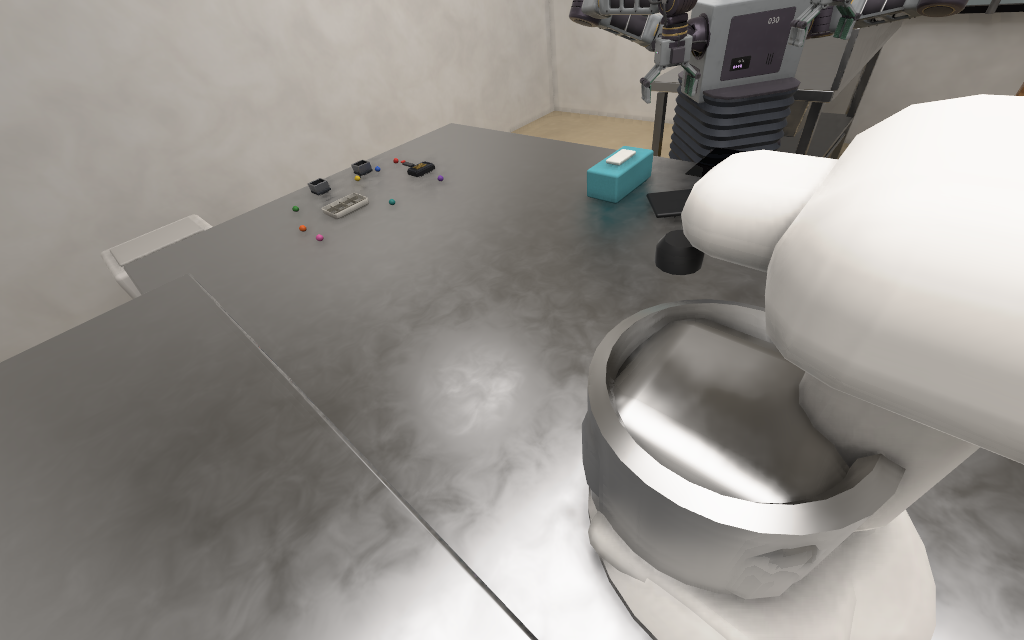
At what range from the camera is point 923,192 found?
219 mm

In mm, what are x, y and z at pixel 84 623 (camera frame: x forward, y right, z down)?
(487, -511, 363)

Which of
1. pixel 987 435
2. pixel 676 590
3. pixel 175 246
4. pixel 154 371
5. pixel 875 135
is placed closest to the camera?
pixel 987 435

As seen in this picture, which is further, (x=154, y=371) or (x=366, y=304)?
(x=366, y=304)

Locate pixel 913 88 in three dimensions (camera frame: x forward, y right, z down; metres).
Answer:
(2.835, 2.794, -1.611)

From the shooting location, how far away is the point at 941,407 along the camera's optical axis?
9.00 inches

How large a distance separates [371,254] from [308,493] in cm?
78.0

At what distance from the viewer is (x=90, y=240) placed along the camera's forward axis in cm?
235.9

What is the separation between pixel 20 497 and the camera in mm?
632

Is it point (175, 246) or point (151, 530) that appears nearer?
point (151, 530)

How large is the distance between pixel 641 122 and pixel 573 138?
2.455 feet

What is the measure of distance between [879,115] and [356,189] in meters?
3.77

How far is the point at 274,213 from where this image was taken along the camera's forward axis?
1524mm

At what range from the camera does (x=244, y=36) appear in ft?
8.28

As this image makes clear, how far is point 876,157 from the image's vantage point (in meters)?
0.26

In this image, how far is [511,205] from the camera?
4.351 ft

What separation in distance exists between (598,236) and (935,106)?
83.2 centimetres

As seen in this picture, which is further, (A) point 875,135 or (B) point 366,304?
(B) point 366,304

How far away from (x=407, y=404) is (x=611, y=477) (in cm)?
45.1

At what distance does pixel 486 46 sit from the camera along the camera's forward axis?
384.0 centimetres

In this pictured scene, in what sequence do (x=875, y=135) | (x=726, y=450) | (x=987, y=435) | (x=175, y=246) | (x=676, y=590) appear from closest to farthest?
1. (x=987, y=435)
2. (x=875, y=135)
3. (x=726, y=450)
4. (x=676, y=590)
5. (x=175, y=246)

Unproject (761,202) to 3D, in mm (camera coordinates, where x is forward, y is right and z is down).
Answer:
(316, 193, -91)

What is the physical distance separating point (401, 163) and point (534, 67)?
11.194 ft
